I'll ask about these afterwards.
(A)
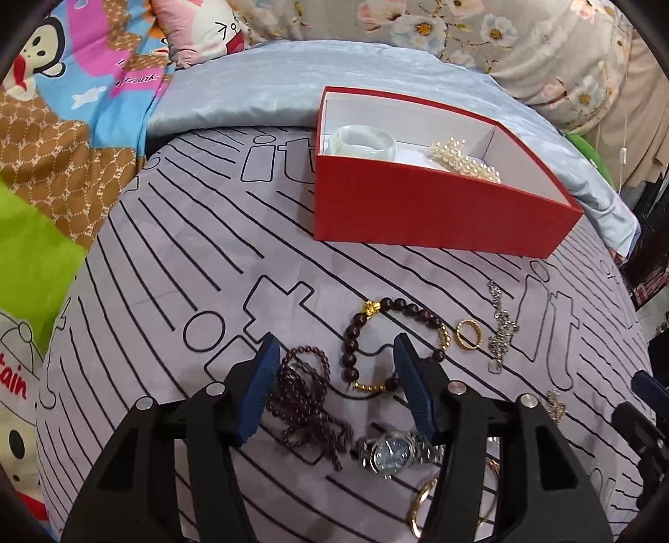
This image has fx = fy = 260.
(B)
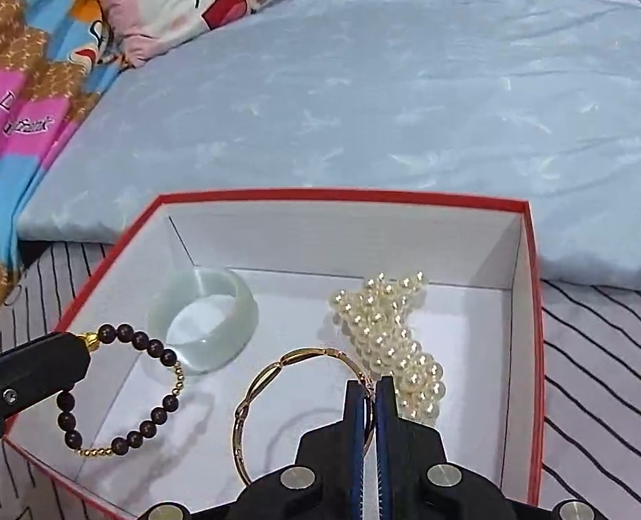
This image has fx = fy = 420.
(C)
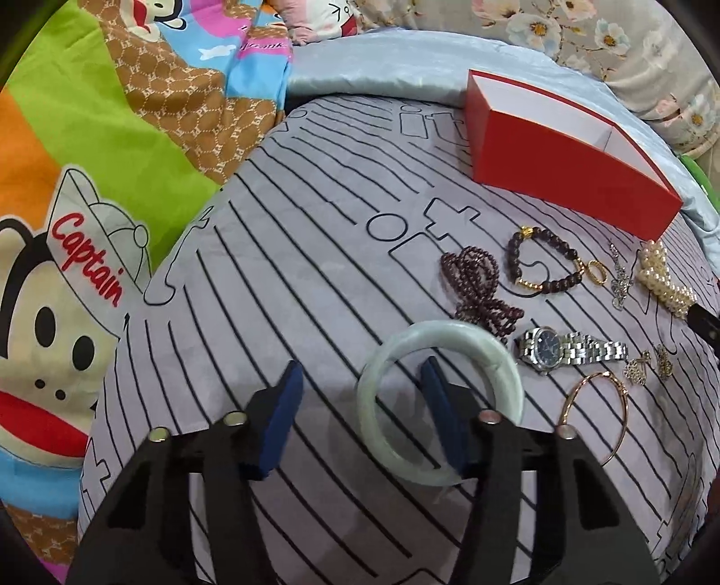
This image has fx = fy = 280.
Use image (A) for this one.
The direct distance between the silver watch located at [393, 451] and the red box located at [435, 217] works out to 14cm.
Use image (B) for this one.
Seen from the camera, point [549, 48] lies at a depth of 45cm.
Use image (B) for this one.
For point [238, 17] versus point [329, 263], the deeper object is point [238, 17].
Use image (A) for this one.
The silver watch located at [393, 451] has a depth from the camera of 10cm.
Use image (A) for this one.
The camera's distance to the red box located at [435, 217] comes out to 16cm.
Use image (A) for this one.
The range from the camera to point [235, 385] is 8cm.
